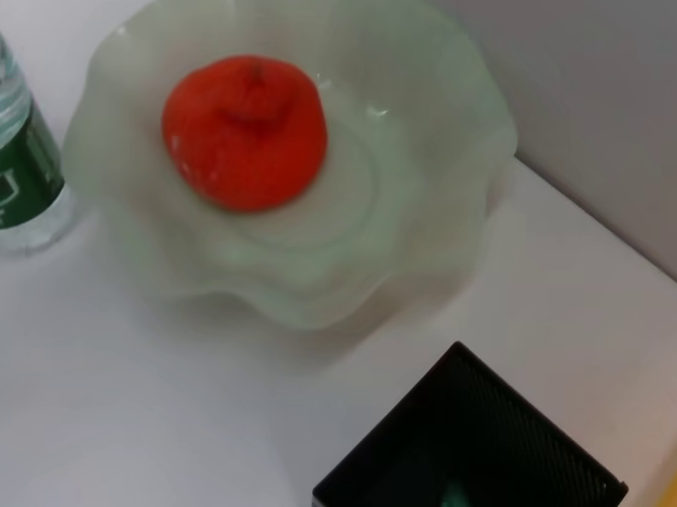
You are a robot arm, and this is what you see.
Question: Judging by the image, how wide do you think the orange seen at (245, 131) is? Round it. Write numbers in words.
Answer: eight centimetres

